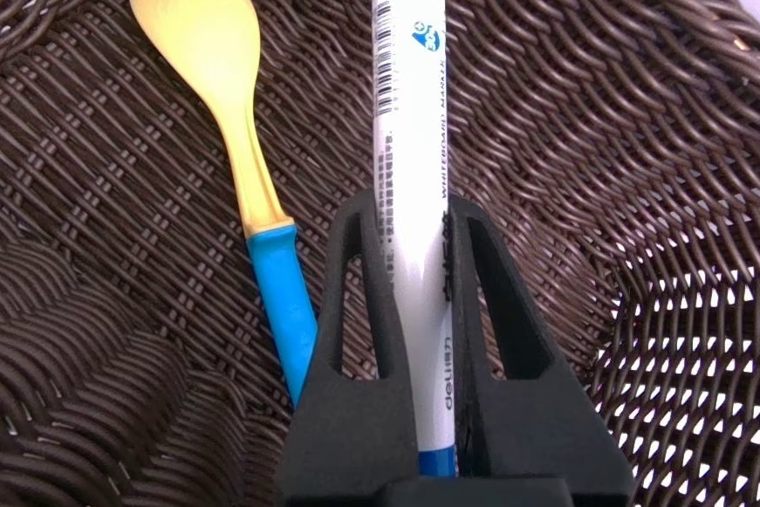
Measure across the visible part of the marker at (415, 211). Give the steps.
True size ≈ 2.2 cm
Edge pixels: (376, 212), (448, 211)
Apparent size = √((448 - 376)² + (212 - 211)²) = 72 px
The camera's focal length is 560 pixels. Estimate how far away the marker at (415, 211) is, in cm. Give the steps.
Distance from the camera = focal length × true size / apparent size = 560 × 2.2 / 72 = 17.1 cm
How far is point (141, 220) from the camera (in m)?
0.188
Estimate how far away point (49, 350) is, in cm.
13.3
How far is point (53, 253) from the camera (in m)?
0.174
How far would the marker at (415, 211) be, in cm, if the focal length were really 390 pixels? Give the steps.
Distance from the camera = focal length × true size / apparent size = 390 × 2.2 / 72 = 11.9 cm
